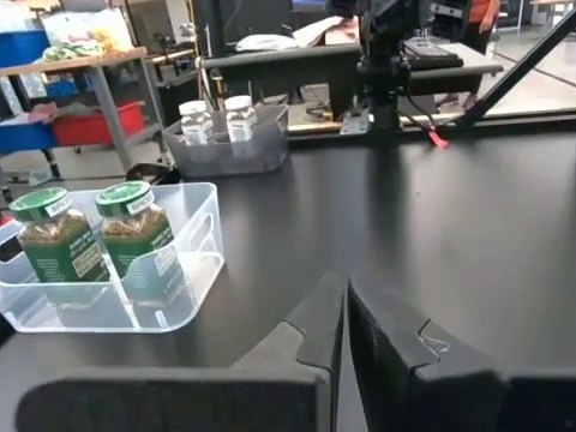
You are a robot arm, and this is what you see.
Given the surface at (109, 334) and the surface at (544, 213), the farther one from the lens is the surface at (544, 213).
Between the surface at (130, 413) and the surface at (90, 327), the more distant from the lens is the surface at (90, 327).
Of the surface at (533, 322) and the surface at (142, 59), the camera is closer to the surface at (533, 322).
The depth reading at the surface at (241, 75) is 110.5 cm.
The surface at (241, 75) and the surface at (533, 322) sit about 100.4 cm from each other.
